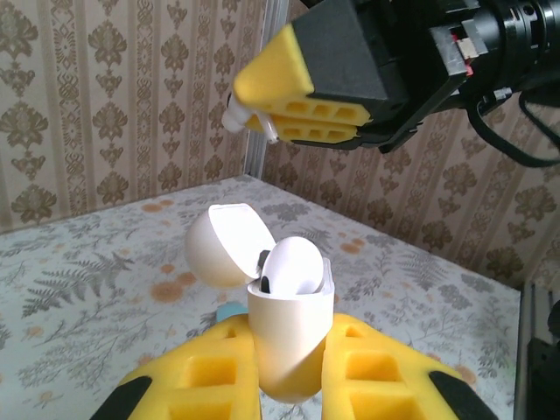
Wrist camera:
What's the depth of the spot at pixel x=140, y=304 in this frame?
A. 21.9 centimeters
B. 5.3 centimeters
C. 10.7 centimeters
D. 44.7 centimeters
D
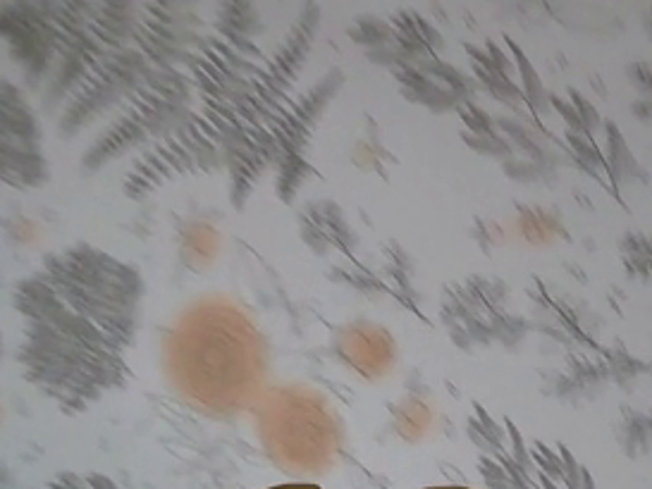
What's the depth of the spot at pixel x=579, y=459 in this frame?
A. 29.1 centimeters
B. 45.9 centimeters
A
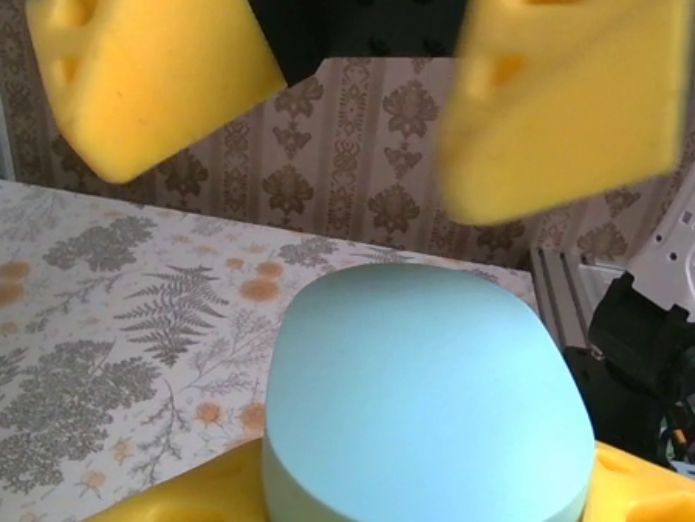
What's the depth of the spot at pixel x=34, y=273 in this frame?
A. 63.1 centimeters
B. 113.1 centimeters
A
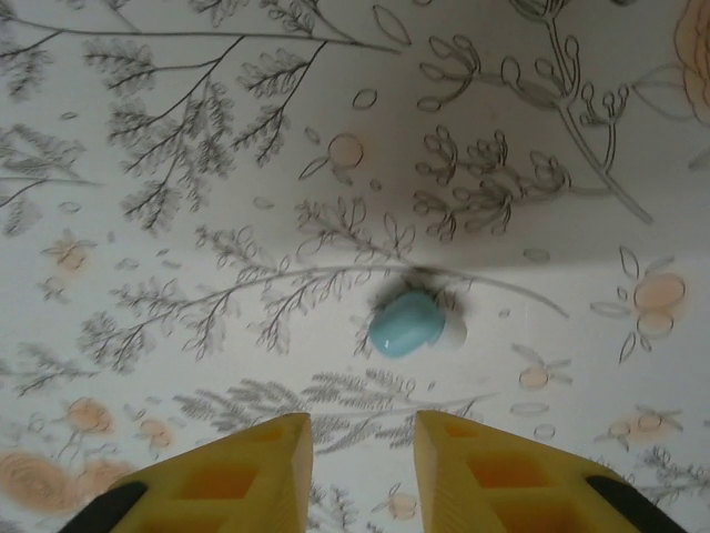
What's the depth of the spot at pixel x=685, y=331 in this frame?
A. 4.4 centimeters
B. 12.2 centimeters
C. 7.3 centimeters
B
